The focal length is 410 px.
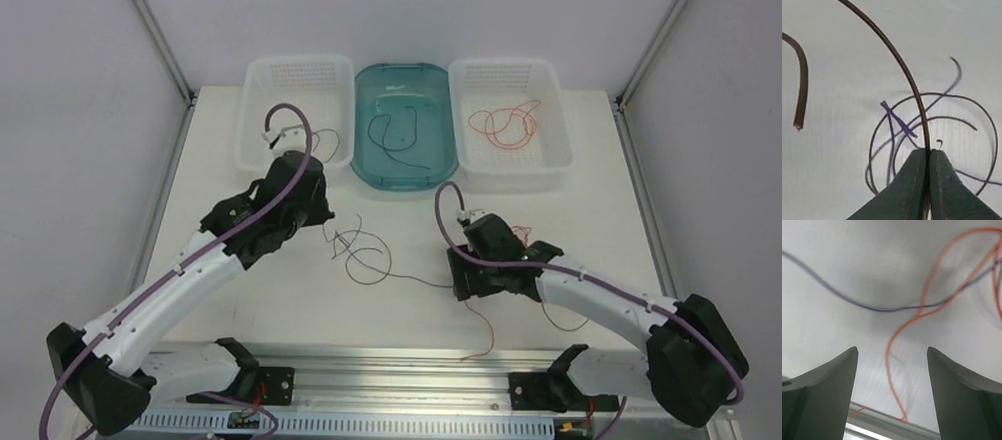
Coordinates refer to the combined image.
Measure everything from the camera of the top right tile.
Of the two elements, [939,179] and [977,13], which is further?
[977,13]

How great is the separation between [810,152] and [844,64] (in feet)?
0.26

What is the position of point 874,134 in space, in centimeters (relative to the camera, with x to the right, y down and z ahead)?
(-1.7, 2.1, 36.0)

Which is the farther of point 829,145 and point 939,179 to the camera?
point 829,145

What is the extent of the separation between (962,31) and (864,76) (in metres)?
0.10

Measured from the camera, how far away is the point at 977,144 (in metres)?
0.38

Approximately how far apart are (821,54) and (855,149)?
0.282 feet

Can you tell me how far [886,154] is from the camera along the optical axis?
36.2 centimetres

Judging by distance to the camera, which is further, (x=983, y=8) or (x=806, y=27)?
(x=983, y=8)

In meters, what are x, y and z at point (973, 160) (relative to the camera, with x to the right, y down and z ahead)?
(0.072, 0.047, 0.375)

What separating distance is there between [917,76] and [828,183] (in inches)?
4.70

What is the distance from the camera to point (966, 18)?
0.38 metres

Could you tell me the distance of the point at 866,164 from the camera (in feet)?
1.18

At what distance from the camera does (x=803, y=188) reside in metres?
0.35

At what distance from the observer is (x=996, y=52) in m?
0.38

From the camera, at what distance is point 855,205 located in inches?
14.07

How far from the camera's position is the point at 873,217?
8.7 cm
